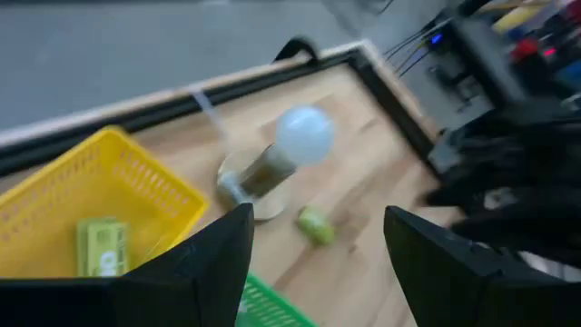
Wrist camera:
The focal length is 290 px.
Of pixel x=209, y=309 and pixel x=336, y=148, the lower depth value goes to pixel x=209, y=309.
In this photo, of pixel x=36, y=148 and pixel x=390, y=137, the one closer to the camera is pixel x=36, y=148.
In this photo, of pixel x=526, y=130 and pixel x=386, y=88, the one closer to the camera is pixel x=526, y=130.
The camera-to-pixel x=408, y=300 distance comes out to 89 millimetres.
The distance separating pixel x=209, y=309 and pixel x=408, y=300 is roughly 59 millimetres.
